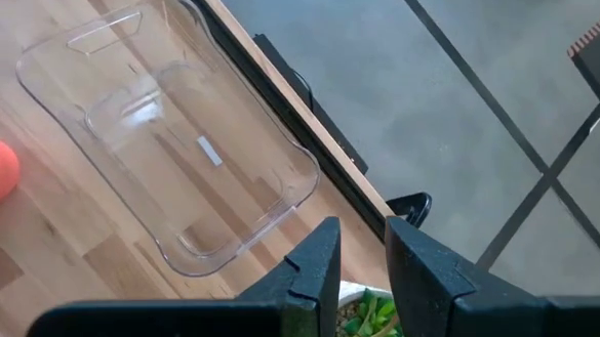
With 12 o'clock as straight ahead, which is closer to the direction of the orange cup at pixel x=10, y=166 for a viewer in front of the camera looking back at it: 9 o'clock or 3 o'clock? 3 o'clock
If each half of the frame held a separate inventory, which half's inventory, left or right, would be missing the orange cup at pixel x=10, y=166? right
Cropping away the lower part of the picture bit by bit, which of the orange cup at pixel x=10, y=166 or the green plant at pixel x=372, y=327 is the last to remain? the orange cup
